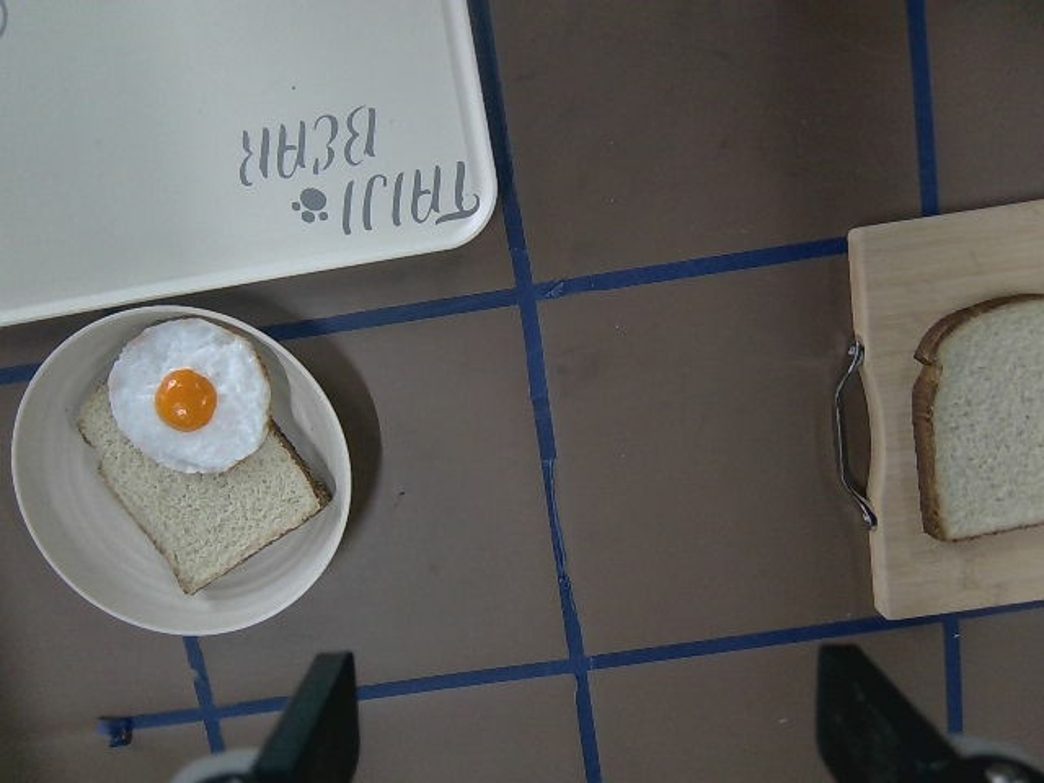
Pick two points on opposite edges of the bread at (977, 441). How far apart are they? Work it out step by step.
Physical size ≈ 13.4 cm
Edges: (977, 304), (977, 535)
Apparent size = 535 − 304 = 231 px
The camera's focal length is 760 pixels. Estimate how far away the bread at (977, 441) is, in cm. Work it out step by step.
Distance = focal length × physical size ÷ apparent size = 760 × 13.4 ÷ 231 = 44.1 cm
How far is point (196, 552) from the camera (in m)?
0.46
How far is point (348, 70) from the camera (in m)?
0.42
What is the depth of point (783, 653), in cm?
48.7
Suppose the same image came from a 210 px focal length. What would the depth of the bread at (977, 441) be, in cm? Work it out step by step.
Distance = focal length × physical size ÷ apparent size = 210 × 13.4 ÷ 231 = 12.2 cm
